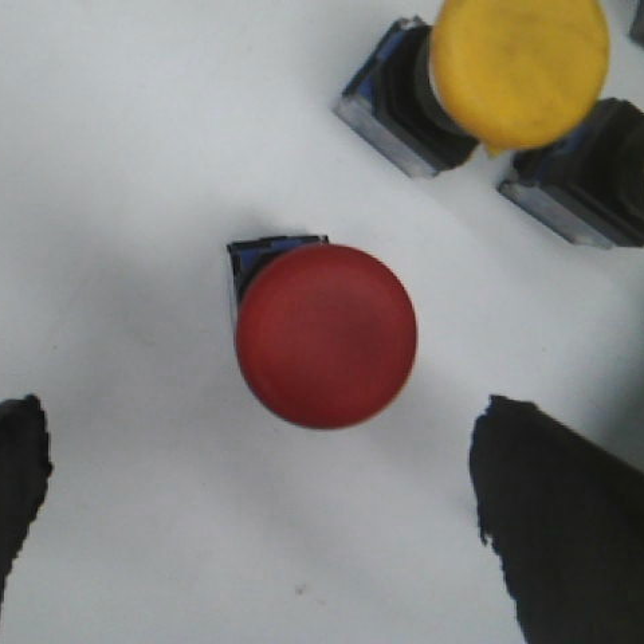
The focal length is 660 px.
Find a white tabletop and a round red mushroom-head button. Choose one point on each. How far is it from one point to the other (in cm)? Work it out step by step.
White tabletop: at (35, 201), depth ≈ 19.5 cm
Round red mushroom-head button: at (325, 334), depth ≈ 13.4 cm
Gap in the image plane ≈ 8.7 cm
Depth gap = 19.5 - 13.4 = 6.1 cm
Distance = √(gap in the image plane² + depth gap²) = √(8.7² + 6.1²) = 10.6 cm
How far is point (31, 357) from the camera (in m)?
0.199
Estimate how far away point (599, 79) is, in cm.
13.7
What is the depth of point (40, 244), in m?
0.196
